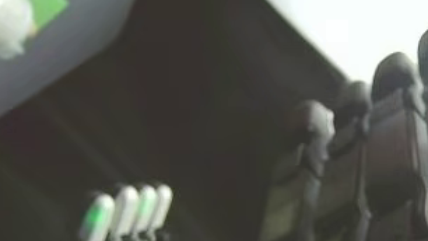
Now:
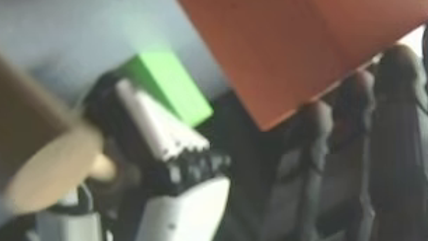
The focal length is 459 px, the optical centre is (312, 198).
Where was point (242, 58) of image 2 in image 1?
out of view
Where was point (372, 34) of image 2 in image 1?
out of view
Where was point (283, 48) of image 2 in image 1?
out of view
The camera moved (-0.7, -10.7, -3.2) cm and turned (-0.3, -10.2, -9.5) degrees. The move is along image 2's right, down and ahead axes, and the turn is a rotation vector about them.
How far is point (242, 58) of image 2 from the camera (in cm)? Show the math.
Match in image 1: out of view, so can't triangulate
Depth by eye ≈ 21.5 cm
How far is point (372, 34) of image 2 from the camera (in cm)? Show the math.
Match in image 1: out of view, so can't triangulate
Depth by eye ≈ 16.1 cm
